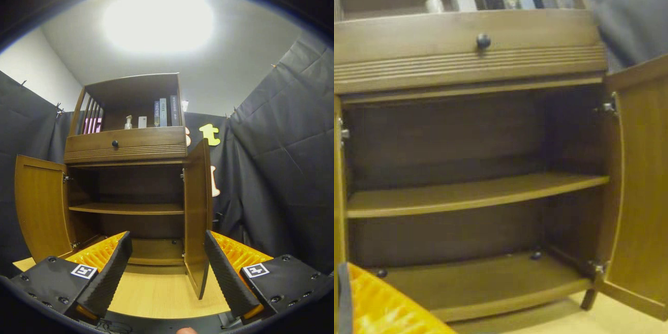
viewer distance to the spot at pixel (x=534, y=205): 413 mm
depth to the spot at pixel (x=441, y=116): 347 mm
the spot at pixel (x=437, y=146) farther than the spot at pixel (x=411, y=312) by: 245 mm
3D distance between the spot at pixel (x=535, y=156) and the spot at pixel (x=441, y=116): 130 mm
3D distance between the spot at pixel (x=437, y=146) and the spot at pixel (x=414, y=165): 34 mm
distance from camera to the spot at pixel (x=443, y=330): 102 mm
